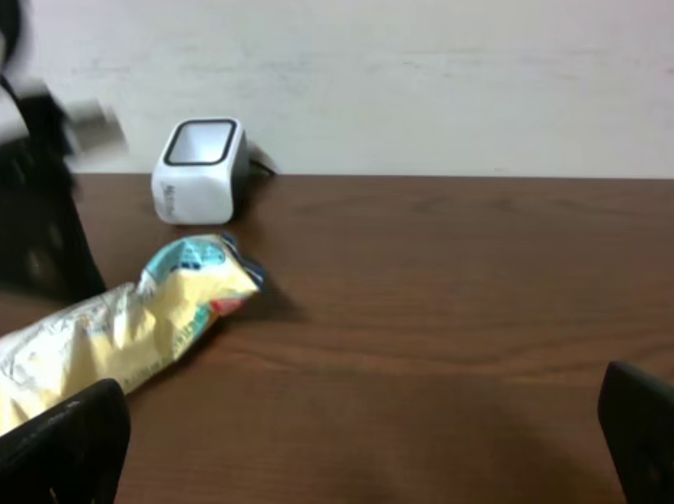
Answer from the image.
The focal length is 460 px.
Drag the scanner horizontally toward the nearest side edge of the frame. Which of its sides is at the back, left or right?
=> Right
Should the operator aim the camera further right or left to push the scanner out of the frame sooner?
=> Right
